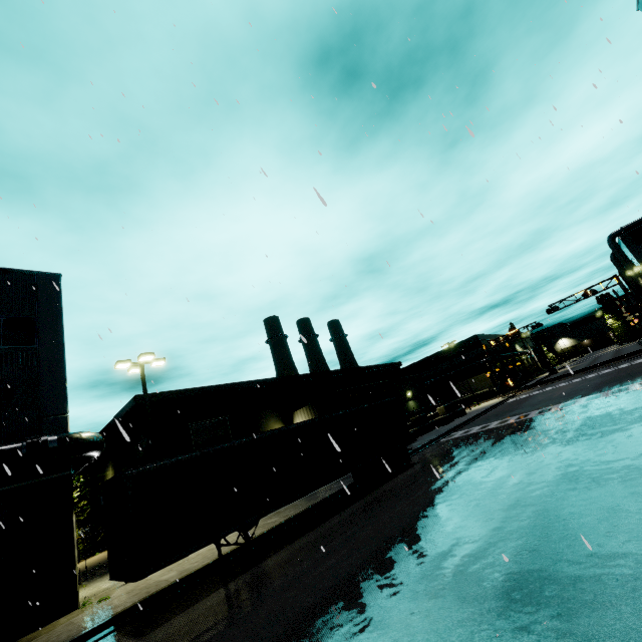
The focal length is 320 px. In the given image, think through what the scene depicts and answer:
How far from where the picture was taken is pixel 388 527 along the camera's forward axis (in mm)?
9781

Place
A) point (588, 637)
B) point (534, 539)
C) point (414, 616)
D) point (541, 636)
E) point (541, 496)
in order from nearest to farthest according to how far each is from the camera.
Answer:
point (588, 637) → point (541, 636) → point (414, 616) → point (534, 539) → point (541, 496)

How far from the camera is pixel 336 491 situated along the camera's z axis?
1766 cm

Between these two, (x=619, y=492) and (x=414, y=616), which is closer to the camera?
(x=414, y=616)

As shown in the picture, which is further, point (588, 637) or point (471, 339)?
point (471, 339)

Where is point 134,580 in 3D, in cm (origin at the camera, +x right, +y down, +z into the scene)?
(-496, 692, 856)

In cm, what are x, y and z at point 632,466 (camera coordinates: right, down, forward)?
(765, 358, 788)

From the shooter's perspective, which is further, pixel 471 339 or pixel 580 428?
pixel 471 339

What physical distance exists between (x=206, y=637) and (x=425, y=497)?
7.78 metres

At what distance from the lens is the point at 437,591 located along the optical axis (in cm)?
562

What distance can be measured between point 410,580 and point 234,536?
39.1 feet

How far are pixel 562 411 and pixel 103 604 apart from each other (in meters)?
23.7

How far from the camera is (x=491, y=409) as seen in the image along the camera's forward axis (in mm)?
35750

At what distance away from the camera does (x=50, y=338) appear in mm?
15406

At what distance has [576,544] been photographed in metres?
5.56

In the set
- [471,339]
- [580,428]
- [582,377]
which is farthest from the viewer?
[471,339]

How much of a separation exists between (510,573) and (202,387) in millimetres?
28001

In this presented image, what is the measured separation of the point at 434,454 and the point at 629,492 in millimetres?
13898

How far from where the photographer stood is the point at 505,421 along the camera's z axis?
76.2 feet

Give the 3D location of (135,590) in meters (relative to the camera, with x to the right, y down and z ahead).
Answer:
(-6.79, 9.88, 11.77)

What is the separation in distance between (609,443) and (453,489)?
504 cm

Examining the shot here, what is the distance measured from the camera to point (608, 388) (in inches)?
846

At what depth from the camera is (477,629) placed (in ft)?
14.5
